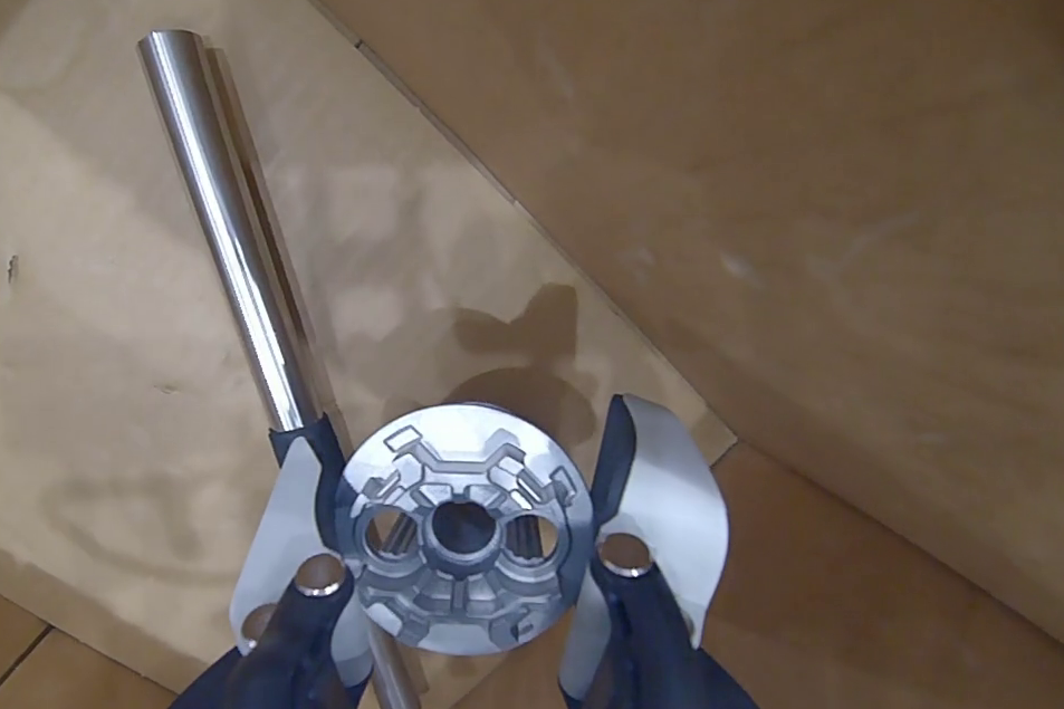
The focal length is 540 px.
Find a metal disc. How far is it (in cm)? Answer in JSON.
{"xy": [459, 539], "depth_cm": 10.6}
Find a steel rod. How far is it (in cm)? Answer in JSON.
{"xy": [230, 204], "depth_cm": 13.5}
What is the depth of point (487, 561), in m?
0.10
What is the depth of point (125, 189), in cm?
14.8
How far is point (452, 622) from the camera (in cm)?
10.7
